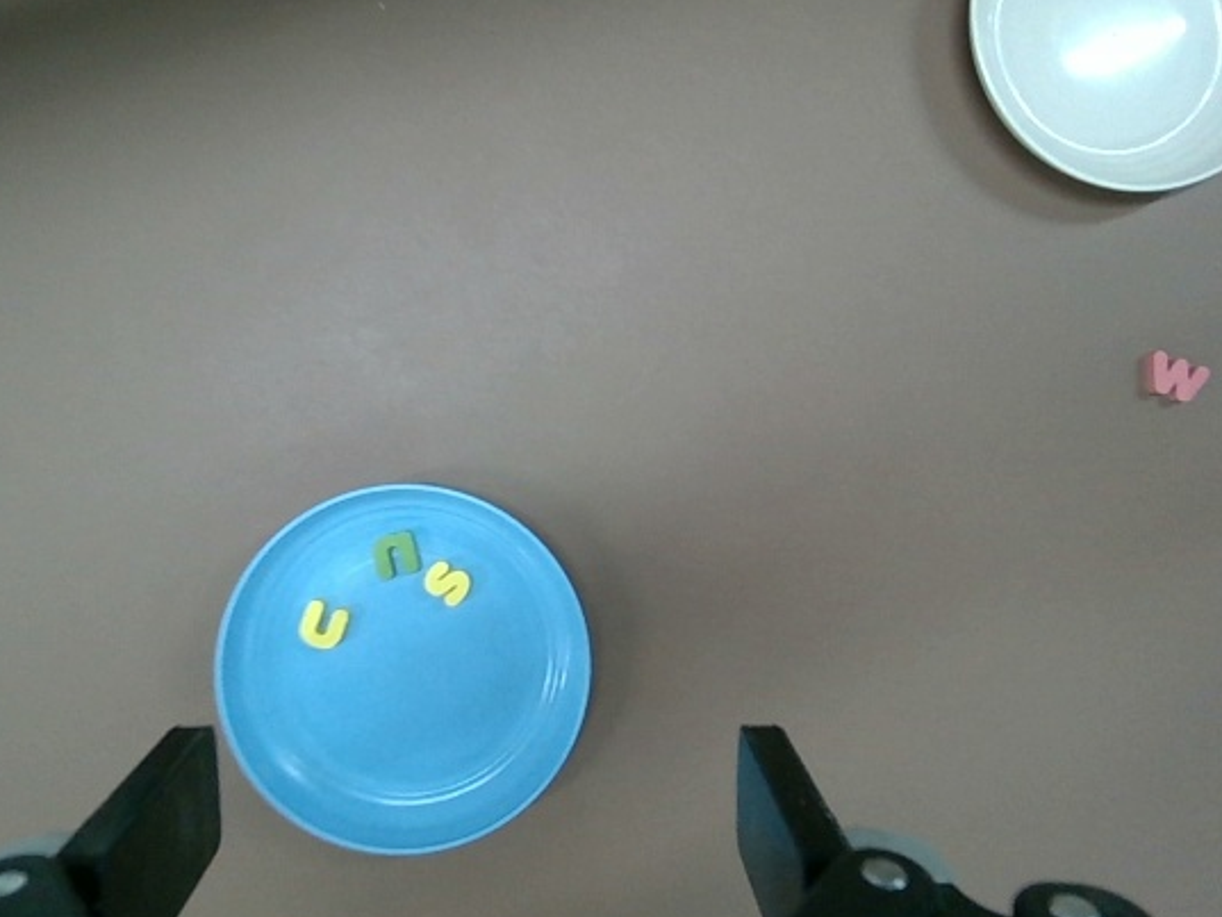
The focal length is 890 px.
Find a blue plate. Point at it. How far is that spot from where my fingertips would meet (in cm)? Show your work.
Where the fingertips would meet: at (481, 743), depth ≈ 16.4 cm
Blue plate: at (406, 645), depth ≈ 48.5 cm
Ahead = object depth - fingertip depth = 48.5 - 16.4 = 32.1 cm
Right of the fingertips ≈ -6.2 cm
Down from the fingertips ≈ 6.7 cm
Distance = √(ahead² + right² + down²) = √(32.1² + (-6.2)² + 6.7²) = 33.4 cm
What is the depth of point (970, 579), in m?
0.51
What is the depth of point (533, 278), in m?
0.50
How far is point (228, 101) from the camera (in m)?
0.49
